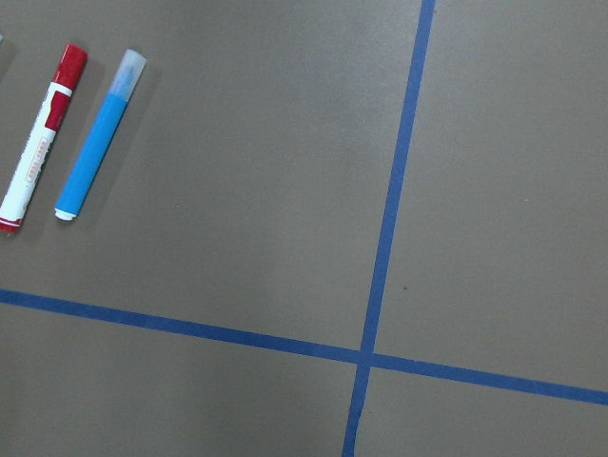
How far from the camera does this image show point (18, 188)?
1.034 ft

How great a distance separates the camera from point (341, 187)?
33.5 cm

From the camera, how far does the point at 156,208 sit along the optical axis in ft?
1.083

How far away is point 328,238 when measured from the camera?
0.333 metres

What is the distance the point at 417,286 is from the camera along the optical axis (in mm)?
334

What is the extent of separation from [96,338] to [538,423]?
338mm

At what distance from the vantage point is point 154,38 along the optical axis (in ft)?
1.100

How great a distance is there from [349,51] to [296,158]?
93 millimetres

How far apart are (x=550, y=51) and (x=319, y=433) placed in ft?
1.130

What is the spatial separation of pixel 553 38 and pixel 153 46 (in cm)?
31.2

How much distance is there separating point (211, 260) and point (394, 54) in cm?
21.1

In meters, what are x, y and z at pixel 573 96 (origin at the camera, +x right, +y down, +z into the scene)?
(0.211, -0.103, 0.343)

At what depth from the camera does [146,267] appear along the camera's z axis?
32.8 cm

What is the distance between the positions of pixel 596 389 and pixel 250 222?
293 mm

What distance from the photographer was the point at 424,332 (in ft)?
1.091

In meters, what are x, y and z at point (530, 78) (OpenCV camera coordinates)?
(0.177, -0.117, 0.342)

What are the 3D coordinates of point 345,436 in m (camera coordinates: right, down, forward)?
(0.031, 0.155, 0.328)

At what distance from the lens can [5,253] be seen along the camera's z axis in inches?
12.82
